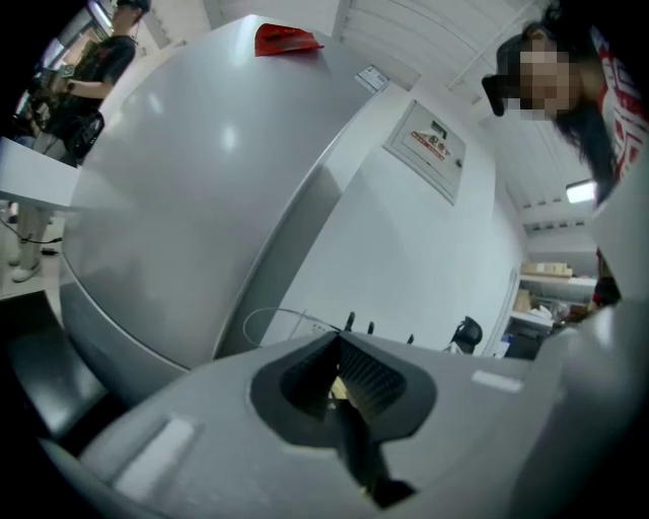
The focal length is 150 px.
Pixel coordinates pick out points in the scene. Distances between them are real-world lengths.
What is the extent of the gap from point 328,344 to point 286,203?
0.635 ft

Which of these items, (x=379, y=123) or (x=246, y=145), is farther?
(x=379, y=123)

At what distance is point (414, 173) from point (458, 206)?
303 millimetres

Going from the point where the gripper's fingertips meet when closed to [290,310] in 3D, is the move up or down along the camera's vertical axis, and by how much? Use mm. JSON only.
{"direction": "down", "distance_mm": 137}

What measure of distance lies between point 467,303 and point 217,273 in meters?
1.032

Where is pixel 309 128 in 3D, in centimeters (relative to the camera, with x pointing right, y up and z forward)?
(-3.1, 21.2, 20.8)

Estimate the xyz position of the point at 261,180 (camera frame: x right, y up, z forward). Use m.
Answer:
(-0.098, 0.110, 0.199)

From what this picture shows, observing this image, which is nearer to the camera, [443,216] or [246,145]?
[246,145]

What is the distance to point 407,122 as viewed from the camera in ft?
1.836

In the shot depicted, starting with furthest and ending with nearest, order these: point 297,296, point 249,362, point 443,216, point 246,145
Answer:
1. point 443,216
2. point 297,296
3. point 246,145
4. point 249,362

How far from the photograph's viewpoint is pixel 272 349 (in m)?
0.076

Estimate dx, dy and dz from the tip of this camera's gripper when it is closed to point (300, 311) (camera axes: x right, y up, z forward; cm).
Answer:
(-10.6, -14.2, 40.6)

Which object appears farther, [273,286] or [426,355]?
[273,286]

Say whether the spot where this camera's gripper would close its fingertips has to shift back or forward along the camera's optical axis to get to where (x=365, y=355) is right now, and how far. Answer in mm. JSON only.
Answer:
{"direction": "back", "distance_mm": 37}

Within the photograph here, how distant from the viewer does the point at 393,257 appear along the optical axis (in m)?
0.560

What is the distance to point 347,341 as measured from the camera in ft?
0.294

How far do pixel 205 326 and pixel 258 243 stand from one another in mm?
163

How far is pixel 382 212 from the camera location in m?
0.550

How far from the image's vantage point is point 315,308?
524 mm

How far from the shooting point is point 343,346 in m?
0.095

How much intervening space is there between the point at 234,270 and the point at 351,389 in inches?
8.05

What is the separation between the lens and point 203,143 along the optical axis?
0.526 feet

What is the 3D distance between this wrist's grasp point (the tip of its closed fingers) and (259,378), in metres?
0.071

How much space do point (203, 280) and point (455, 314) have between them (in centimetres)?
97.2

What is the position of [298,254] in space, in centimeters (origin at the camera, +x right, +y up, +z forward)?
(-13.3, 0.7, 67.4)

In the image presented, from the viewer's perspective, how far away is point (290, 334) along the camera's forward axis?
506mm

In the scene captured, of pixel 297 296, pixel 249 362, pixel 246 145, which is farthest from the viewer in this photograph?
pixel 297 296
